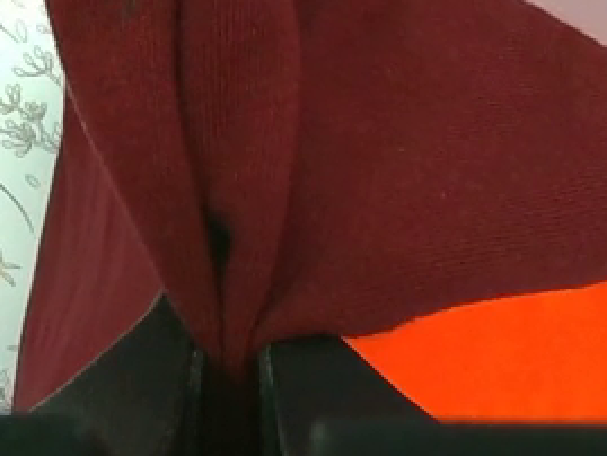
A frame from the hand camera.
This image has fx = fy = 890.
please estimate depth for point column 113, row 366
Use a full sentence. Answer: The photo places point column 113, row 366 at a depth of 3.7 in.
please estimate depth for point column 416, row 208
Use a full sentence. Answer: The photo places point column 416, row 208 at a depth of 4.4 in.
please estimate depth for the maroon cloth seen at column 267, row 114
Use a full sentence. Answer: The photo places the maroon cloth seen at column 267, row 114 at a depth of 3.9 in.
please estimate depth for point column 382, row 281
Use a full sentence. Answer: The photo places point column 382, row 281 at a depth of 4.2 in.
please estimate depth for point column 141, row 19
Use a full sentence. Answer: The photo places point column 141, row 19 at a depth of 3.7 in.
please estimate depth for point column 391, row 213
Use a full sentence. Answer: The photo places point column 391, row 213 at a depth of 4.4 in.
